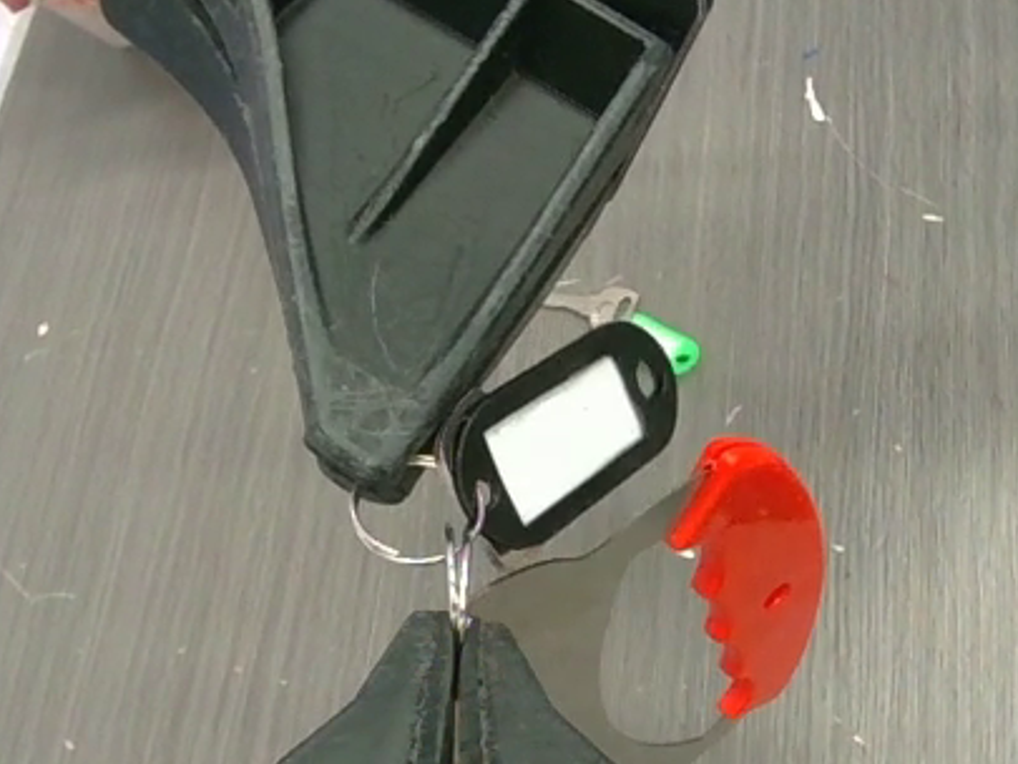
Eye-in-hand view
For a two-finger grasp, how wide is the black-tagged key? 2.1 centimeters
Please report the distance between the lens and the black-tagged key. 15.6 centimeters
